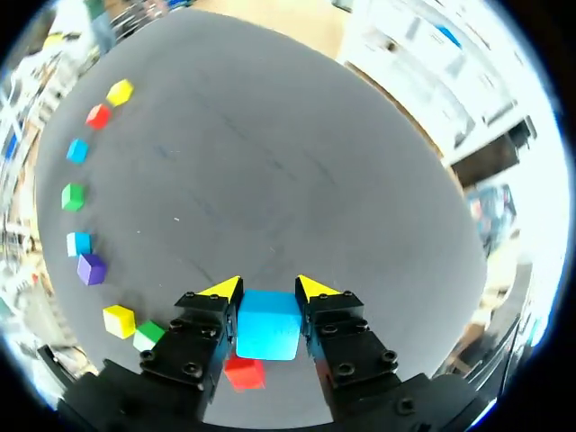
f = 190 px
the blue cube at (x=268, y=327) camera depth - 3.1 inches
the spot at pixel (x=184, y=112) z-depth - 8.1 inches
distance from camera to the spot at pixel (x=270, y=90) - 8.4 inches
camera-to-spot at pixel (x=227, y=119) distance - 8.0 inches
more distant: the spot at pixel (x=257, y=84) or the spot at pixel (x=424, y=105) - The spot at pixel (x=424, y=105)
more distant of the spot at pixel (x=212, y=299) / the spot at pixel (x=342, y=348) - The spot at pixel (x=212, y=299)
